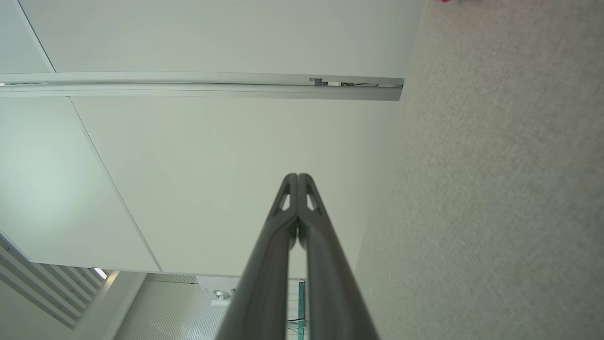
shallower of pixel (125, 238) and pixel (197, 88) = Pixel (197, 88).
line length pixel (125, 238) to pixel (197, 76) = 0.903 m.
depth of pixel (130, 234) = 1.063 m.
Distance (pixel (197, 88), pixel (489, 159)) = 0.716 m.
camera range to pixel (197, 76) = 0.668 m.
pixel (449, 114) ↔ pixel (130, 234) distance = 1.308 m.
